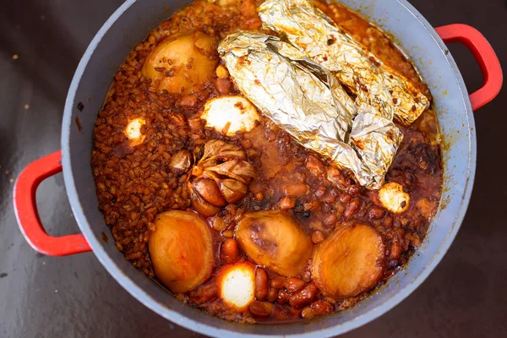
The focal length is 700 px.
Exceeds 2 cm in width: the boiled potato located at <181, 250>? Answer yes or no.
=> yes
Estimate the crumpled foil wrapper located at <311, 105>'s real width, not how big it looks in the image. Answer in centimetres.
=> Somewhere near 5.6 cm.
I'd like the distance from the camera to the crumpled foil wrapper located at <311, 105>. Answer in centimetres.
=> Roughly 54.6 cm.
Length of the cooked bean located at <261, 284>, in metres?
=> It's about 0.025 m long.
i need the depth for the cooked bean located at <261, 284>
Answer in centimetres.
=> Around 53.6 cm.
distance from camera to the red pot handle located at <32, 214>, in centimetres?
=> Roughly 49.8 cm from the viewpoint.
